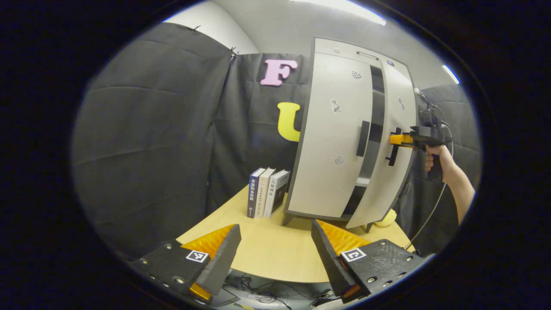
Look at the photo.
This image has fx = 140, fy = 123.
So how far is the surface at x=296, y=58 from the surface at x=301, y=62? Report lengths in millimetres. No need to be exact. Just about 65 mm.
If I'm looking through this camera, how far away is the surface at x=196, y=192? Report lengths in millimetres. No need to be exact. Roughly 920 mm.
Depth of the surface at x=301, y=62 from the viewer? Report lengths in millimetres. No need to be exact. Estimated at 840 mm.
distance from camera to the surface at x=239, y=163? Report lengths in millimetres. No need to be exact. Close to 1058 mm.
